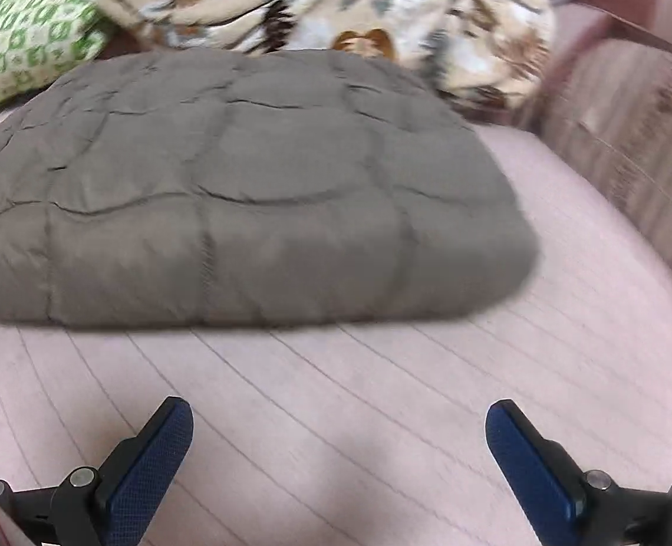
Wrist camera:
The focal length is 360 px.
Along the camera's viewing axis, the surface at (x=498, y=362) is 21.3 cm out.
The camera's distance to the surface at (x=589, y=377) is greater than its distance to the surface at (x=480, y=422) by 2.9 cm.
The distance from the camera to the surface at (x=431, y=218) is 18.0 cm.
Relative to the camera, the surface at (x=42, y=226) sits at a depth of 13.3 cm.
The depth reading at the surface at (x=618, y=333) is 24.8 cm.
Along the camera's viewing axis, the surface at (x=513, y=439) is 8.2 cm out.
